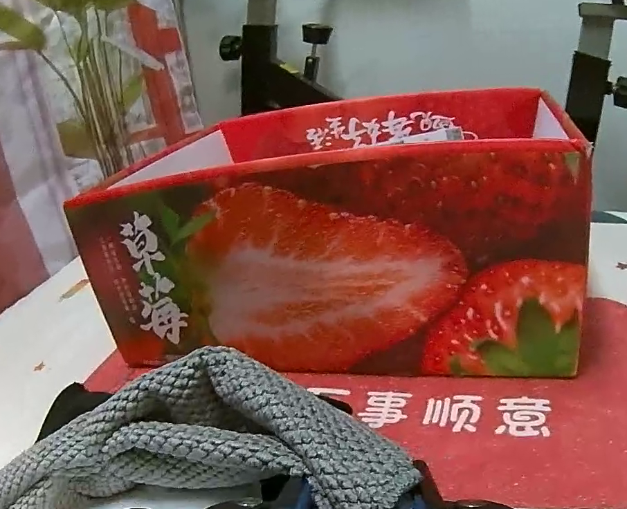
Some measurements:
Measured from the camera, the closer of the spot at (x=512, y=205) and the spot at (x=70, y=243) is the spot at (x=512, y=205).
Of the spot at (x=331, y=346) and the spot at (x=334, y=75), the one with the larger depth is the spot at (x=334, y=75).
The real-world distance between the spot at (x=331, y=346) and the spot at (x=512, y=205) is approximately 130 millimeters.
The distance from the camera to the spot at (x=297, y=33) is 1189 millimeters.
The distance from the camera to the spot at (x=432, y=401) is 263 millimeters.
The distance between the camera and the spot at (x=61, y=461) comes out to 166 millimeters.
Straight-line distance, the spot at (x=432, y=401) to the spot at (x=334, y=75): 1068 millimeters.
